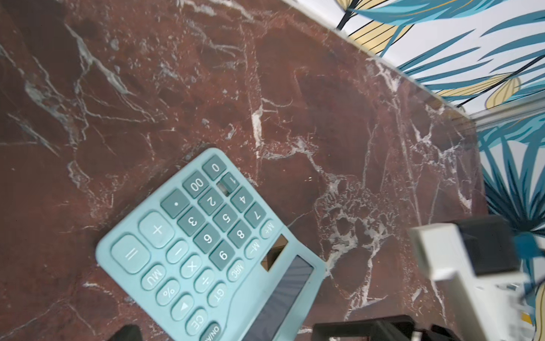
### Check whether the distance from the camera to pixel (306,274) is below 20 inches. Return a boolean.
True

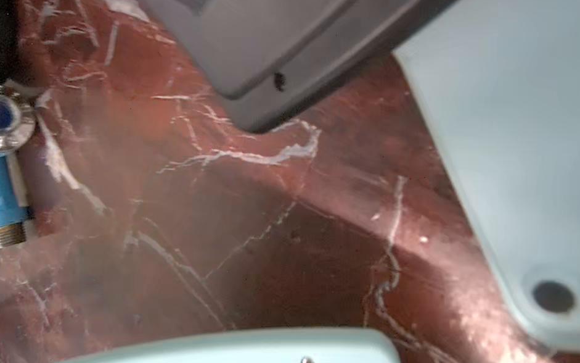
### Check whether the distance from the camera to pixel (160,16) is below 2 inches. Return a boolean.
False

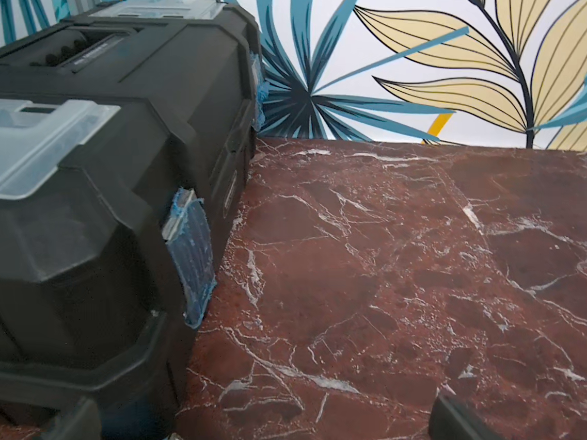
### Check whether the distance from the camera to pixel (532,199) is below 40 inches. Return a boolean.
True

